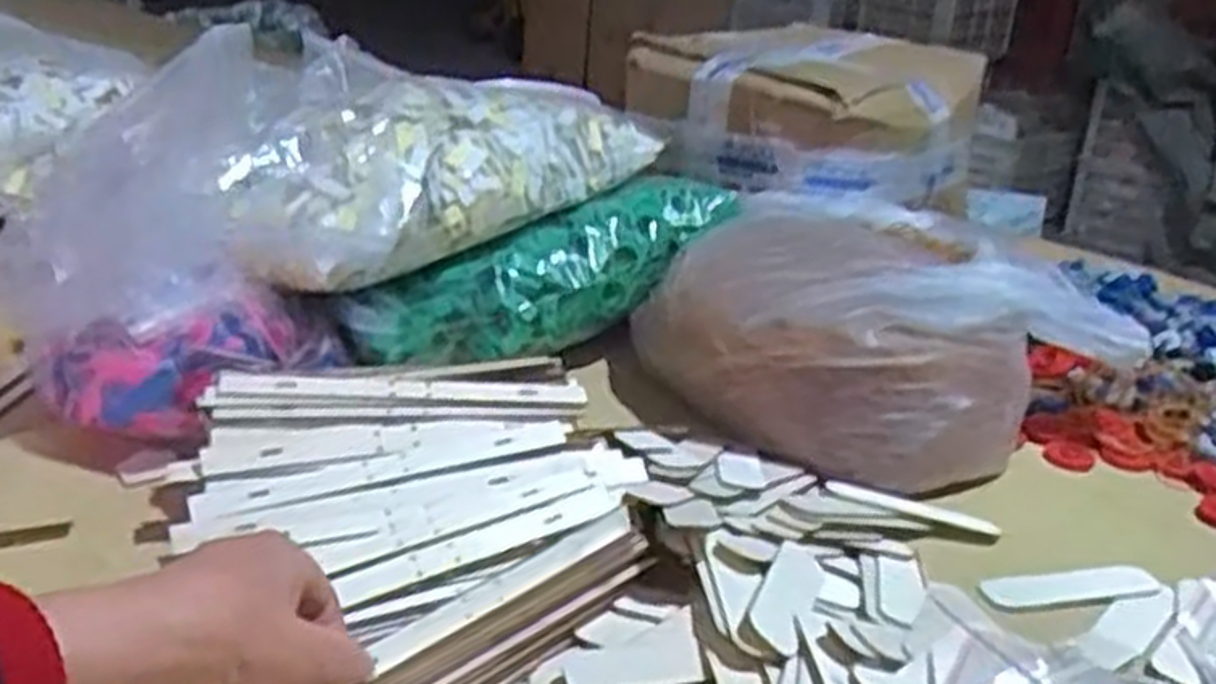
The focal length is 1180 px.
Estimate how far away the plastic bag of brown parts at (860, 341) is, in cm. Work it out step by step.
Edge pixels: (631, 317), (1150, 348)
True span ≈ 35.9 cm
Span in the image = sqrt((1150 - 631)^2 + (348 - 317)^2) = 520 px
Depth = focal length * true span / span in the image = 1180 * 35.9 / 520 = 81.5 cm
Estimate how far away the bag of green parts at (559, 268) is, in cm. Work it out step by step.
Edge pixels: (353, 354), (737, 206)
True span ≈ 28.1 cm
Span in the image = sqrt((737 - 353)^2 + (354 - 206)^2) = 412 px
Depth = focal length * true span / span in the image = 1180 * 28.1 / 412 = 80.5 cm
